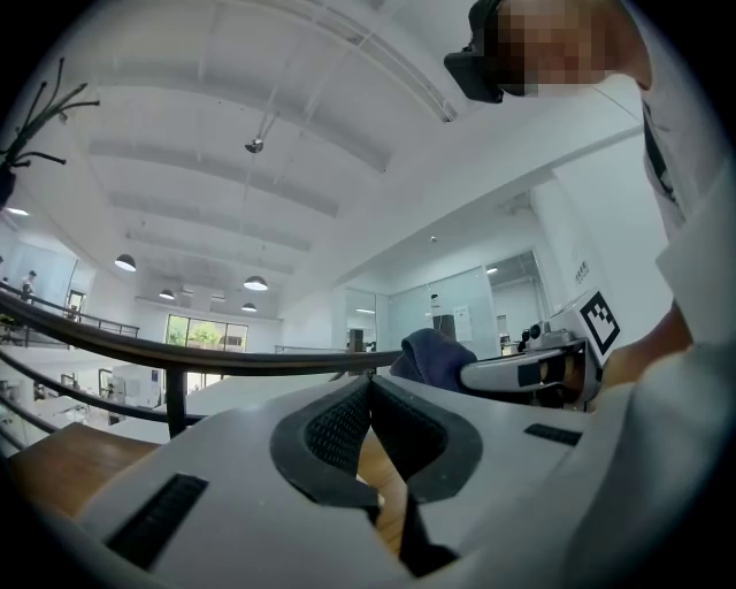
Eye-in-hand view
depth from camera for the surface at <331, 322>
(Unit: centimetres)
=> 410.7
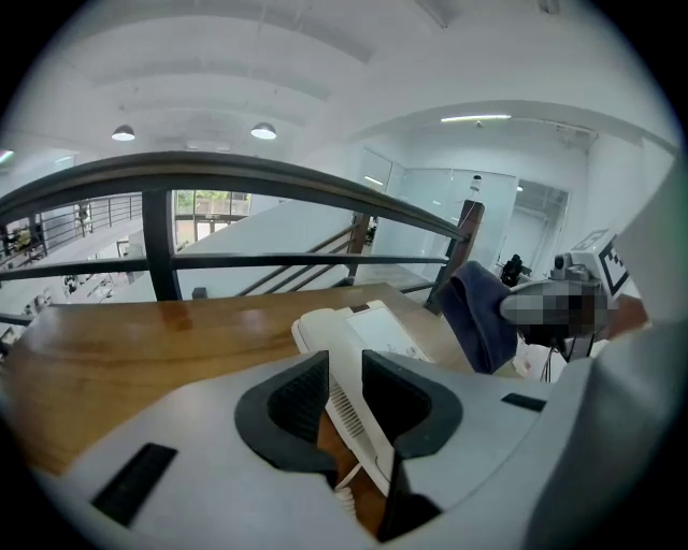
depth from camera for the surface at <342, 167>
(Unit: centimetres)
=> 354.4
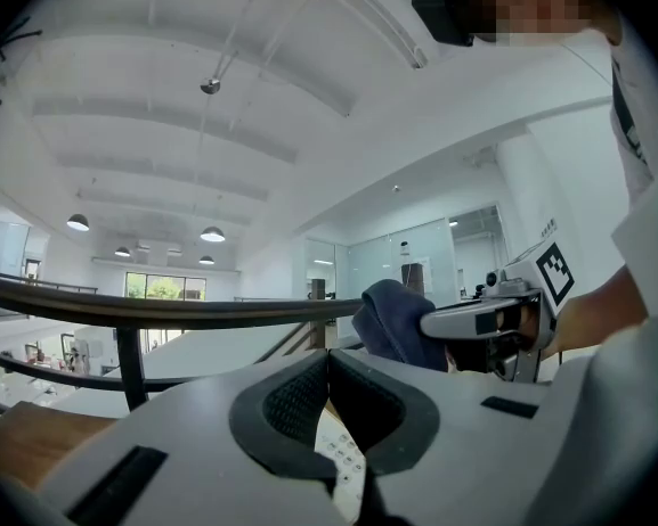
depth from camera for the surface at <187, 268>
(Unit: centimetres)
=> 583.6
